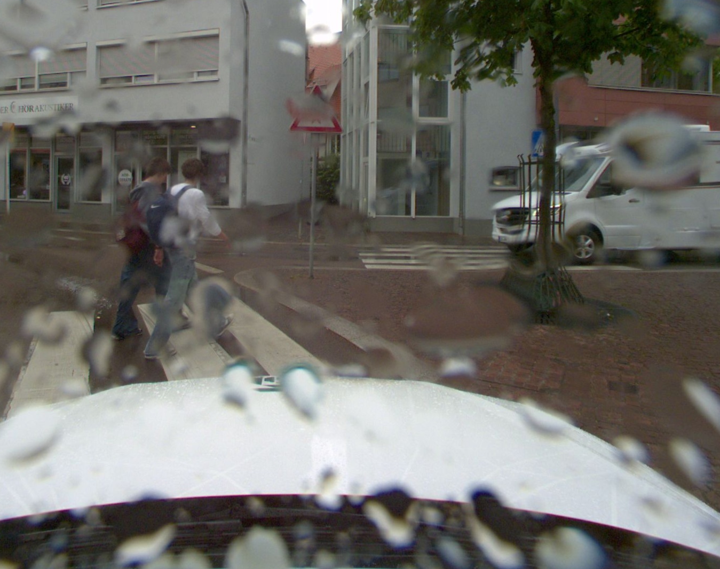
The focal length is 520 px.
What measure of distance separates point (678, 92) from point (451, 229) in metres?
8.65

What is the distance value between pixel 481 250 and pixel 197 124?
30.6ft

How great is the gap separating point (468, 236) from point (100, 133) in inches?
543

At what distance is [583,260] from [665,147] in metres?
2.73

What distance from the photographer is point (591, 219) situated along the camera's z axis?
10.9m

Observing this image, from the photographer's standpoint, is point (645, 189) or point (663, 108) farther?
point (663, 108)

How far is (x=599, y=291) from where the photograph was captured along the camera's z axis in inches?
309

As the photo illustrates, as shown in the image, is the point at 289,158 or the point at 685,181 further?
the point at 289,158

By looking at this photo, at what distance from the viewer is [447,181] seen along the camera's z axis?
1814 centimetres

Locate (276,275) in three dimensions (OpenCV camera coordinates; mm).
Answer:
(-1354, -132, 8277)

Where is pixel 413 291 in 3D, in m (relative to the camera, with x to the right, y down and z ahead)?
(0.68, 0.06, 7.46)

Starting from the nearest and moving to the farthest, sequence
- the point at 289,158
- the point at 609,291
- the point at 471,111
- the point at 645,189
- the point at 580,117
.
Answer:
the point at 609,291
the point at 645,189
the point at 471,111
the point at 580,117
the point at 289,158

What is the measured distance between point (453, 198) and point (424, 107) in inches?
171

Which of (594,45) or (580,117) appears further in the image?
(580,117)

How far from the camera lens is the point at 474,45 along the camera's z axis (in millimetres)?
6988

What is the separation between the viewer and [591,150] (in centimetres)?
1142

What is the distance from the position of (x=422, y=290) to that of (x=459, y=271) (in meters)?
1.73

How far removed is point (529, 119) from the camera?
53.6 feet

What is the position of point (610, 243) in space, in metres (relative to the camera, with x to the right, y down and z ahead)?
(4.71, -0.87, 11.04)

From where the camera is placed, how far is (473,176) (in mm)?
15834

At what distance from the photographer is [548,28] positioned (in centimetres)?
510

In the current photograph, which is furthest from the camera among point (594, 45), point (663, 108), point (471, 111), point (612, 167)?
point (663, 108)

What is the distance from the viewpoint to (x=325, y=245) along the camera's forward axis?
1309 centimetres
